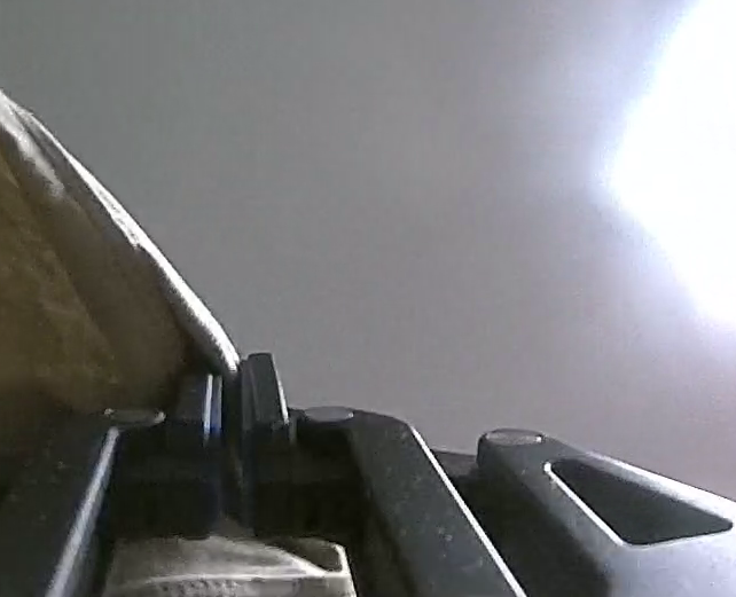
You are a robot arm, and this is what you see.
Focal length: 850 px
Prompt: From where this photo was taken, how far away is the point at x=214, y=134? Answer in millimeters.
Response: 1181 millimeters

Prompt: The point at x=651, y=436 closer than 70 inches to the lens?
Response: yes

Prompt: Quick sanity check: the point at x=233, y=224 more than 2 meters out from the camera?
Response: no

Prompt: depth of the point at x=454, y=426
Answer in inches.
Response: 49.1 inches

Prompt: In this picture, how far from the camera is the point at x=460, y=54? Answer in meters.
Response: 1.001 meters

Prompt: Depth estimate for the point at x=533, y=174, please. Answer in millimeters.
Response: 1037 millimeters

